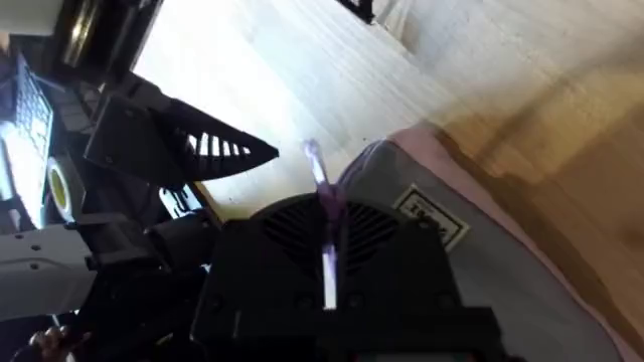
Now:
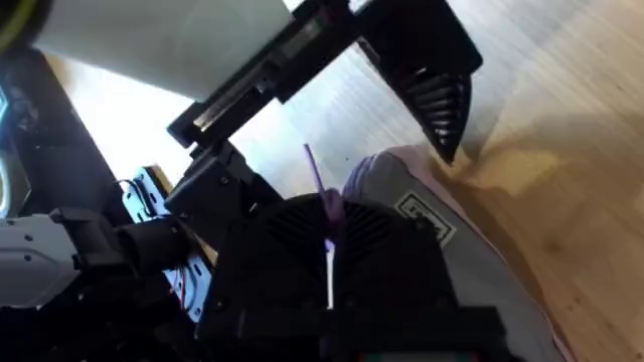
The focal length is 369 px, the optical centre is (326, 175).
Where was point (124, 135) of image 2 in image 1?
hidden
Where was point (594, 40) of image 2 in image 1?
out of view
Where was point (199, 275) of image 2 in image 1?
hidden
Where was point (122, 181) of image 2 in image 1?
hidden
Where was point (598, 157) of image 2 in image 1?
out of view
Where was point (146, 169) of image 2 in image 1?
hidden
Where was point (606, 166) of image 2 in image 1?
out of view
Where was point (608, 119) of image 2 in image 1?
out of view
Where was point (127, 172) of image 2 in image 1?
hidden
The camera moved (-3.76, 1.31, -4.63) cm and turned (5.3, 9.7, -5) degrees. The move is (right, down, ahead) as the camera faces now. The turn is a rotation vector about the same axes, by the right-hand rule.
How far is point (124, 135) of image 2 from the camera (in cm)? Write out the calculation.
In image 1: hidden, so can't triangulate
Depth ≈ 50.1 cm
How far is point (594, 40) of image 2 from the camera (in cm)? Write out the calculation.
In image 1: out of view, so can't triangulate
Depth ≈ 24.0 cm
